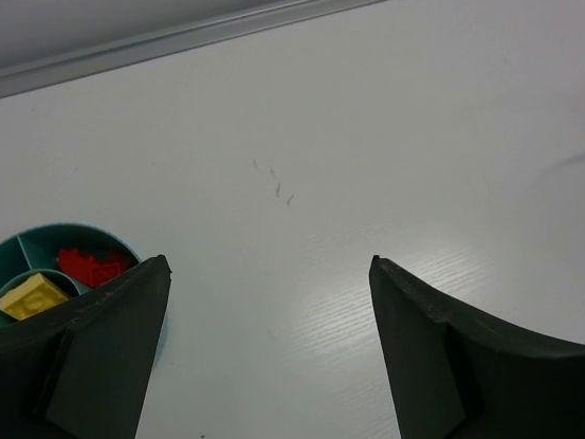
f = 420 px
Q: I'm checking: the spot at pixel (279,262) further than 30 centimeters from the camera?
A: yes
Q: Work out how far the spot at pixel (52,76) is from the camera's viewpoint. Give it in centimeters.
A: ~47.7 centimeters
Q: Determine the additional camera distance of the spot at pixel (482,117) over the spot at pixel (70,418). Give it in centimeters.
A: ~43.5 centimeters
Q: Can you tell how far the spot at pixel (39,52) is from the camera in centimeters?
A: ~48.6 centimeters
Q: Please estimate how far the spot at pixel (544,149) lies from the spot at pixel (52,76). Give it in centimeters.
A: ~59.8 centimeters
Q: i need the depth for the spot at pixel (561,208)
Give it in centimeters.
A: ~48.1 centimeters
